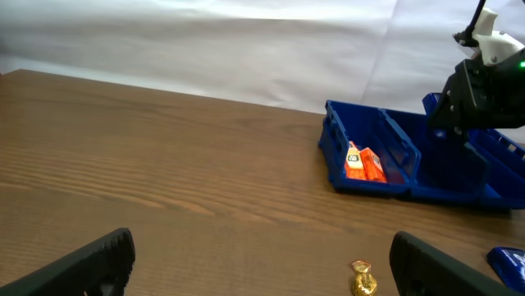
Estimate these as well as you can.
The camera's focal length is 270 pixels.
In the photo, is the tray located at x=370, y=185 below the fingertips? no
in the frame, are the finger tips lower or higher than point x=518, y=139 lower
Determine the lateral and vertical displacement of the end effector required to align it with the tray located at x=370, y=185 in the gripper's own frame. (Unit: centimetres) right 14.1 centimetres, down 13.4 centimetres
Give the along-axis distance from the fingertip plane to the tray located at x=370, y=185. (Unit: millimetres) about 242 millimetres
